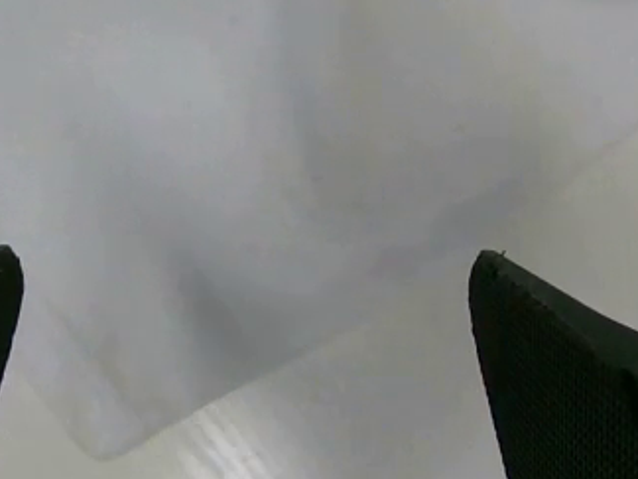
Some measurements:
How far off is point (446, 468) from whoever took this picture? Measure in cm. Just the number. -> 28.0
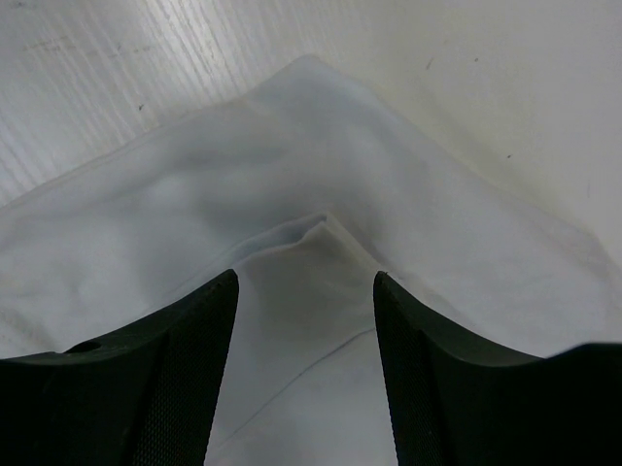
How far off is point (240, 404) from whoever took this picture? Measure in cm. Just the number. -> 20.0
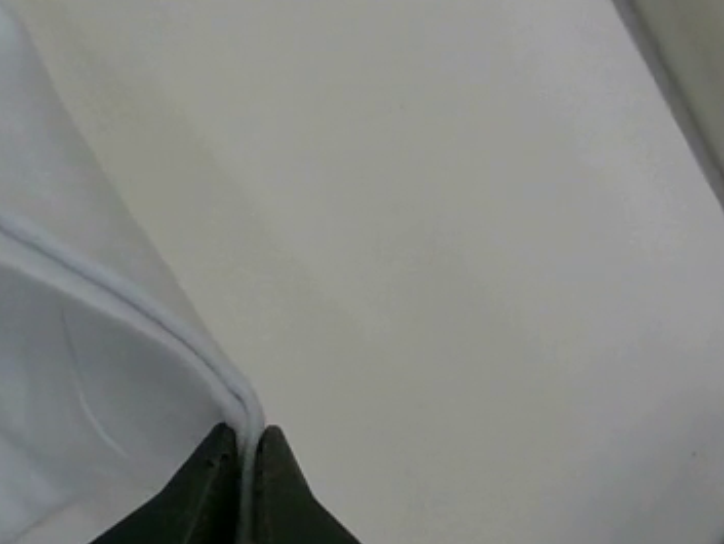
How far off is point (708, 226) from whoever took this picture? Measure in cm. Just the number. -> 50.4
